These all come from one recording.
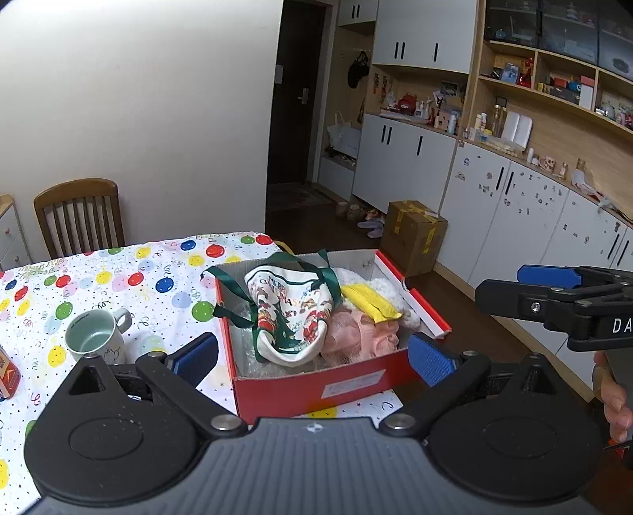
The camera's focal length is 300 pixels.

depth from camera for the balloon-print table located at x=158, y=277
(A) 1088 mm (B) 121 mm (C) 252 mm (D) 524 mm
(D) 524 mm
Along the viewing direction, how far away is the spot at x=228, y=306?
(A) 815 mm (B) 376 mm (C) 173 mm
(B) 376 mm
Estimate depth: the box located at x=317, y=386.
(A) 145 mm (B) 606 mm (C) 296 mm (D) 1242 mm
(C) 296 mm
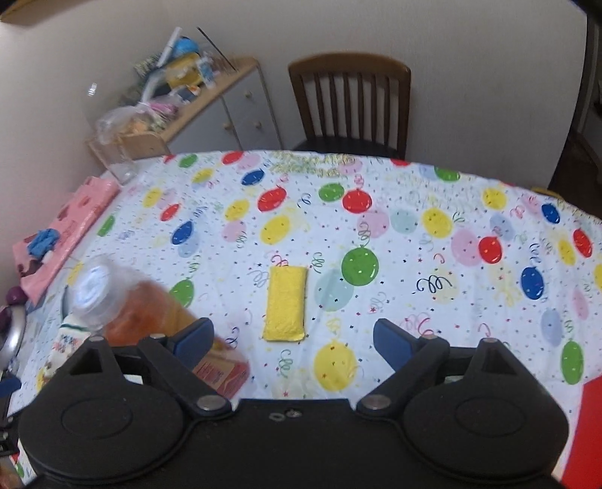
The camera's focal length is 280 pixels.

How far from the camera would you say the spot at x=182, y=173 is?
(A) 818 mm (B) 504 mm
(B) 504 mm
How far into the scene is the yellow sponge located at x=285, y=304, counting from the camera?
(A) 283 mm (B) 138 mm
(A) 283 mm
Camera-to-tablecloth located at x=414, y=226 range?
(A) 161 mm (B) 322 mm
(B) 322 mm
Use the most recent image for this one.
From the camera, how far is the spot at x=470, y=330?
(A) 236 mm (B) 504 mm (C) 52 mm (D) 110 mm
(A) 236 mm
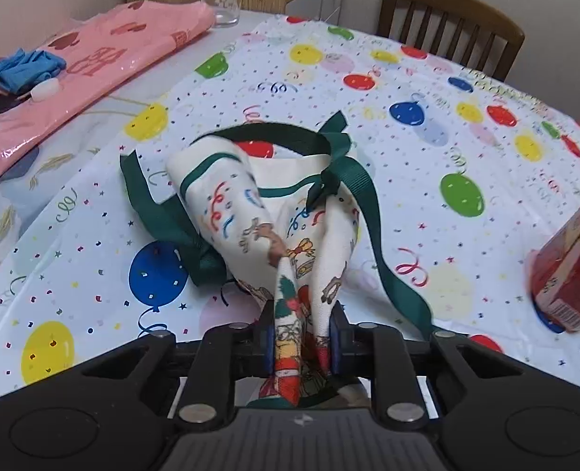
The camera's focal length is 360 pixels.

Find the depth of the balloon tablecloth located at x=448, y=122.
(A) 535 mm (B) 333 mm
(B) 333 mm
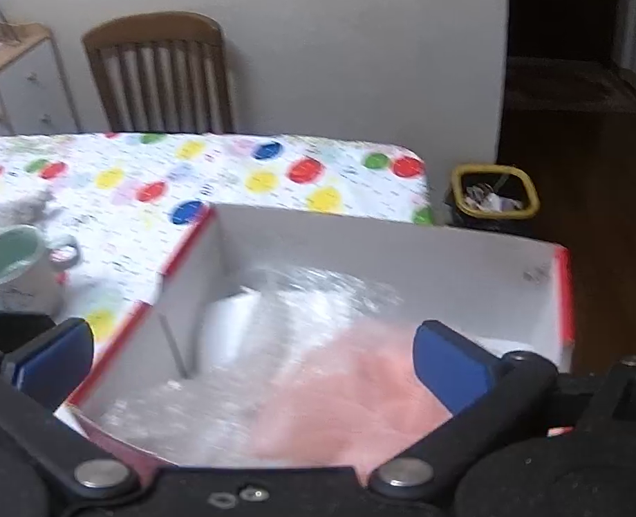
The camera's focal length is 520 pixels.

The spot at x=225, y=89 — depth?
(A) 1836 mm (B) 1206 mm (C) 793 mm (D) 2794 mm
(B) 1206 mm
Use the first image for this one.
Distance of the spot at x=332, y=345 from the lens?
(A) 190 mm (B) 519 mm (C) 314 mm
(C) 314 mm
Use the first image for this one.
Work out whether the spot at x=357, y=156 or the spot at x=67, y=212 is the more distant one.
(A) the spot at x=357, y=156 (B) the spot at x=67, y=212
(A) the spot at x=357, y=156
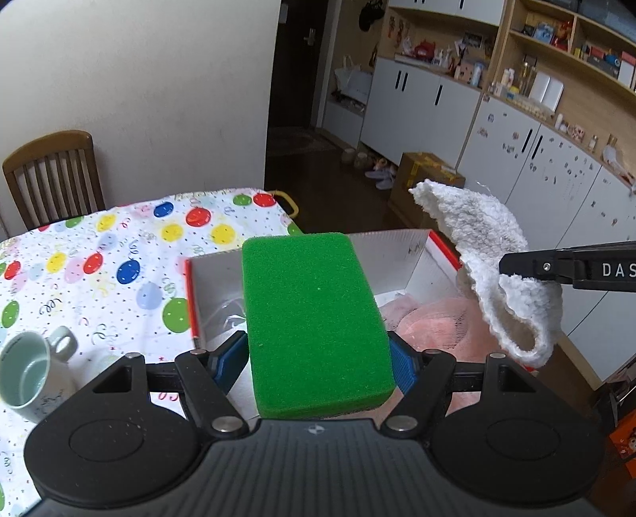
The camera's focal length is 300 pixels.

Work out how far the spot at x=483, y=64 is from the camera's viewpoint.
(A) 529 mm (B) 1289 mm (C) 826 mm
(B) 1289 mm
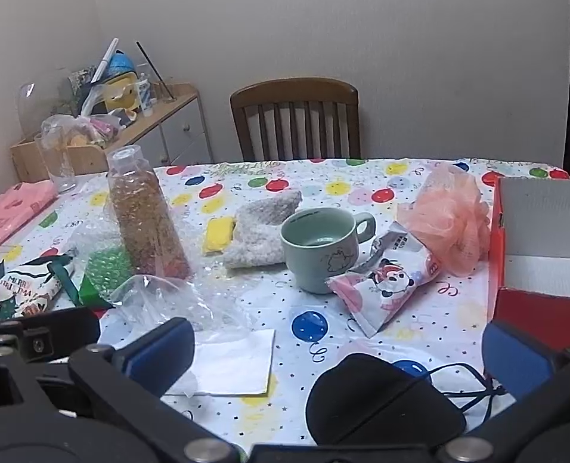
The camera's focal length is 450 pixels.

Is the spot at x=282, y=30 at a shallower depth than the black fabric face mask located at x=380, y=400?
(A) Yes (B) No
(B) No
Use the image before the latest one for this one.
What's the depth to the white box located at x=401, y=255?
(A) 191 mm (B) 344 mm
(B) 344 mm
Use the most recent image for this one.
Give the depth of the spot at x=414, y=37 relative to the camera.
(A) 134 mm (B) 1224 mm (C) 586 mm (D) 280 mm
(B) 1224 mm
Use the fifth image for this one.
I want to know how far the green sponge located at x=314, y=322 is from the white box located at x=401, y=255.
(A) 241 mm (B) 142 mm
(A) 241 mm
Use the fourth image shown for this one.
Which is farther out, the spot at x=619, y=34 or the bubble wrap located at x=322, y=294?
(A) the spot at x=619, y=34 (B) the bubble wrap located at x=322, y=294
(A) the spot at x=619, y=34
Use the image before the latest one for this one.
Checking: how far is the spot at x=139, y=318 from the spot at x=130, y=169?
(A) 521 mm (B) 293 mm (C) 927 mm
(C) 927 mm
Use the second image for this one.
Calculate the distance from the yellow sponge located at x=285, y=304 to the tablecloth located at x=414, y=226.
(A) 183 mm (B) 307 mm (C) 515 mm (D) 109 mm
(A) 183 mm
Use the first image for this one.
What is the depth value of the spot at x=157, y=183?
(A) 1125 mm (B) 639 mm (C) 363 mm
(A) 1125 mm
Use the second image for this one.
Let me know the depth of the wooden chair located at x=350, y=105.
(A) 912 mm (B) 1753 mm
(A) 912 mm
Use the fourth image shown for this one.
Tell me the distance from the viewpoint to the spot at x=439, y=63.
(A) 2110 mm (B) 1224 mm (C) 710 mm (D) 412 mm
(B) 1224 mm
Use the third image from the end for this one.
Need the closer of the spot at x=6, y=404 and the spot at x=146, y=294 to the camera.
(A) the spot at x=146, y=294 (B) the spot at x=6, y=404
(B) the spot at x=6, y=404
